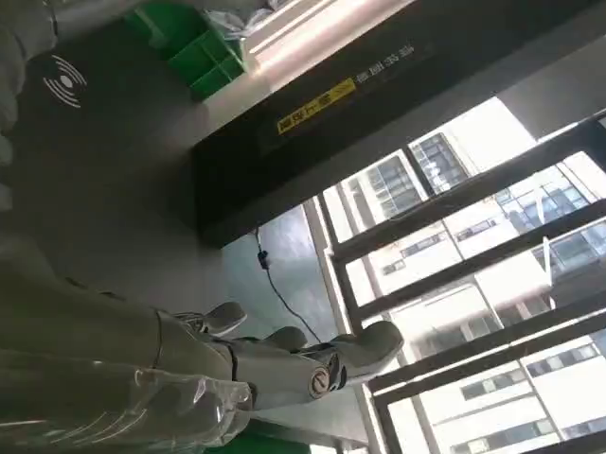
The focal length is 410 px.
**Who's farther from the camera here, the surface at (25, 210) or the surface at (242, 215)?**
The surface at (242, 215) is deeper.

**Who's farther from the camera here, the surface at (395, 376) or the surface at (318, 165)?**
The surface at (395, 376) is deeper.

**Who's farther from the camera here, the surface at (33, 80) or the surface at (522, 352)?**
The surface at (522, 352) is deeper.

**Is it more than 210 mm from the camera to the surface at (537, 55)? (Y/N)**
Y.

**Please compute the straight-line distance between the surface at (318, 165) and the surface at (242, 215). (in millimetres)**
Looks like 94 mm.

